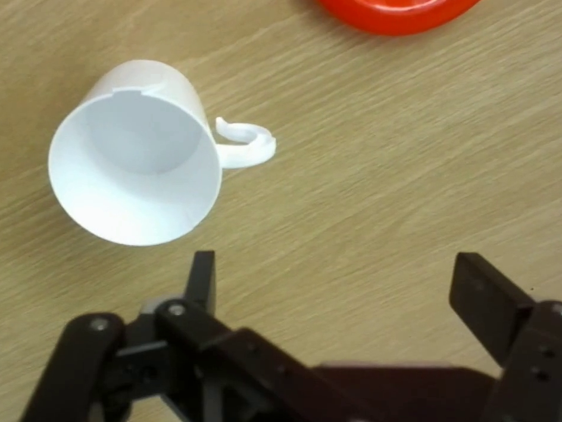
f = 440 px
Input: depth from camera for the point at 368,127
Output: About 28.8cm.
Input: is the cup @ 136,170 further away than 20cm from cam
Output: Yes.
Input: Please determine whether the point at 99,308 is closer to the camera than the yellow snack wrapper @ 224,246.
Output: No yellow snack wrapper visible.
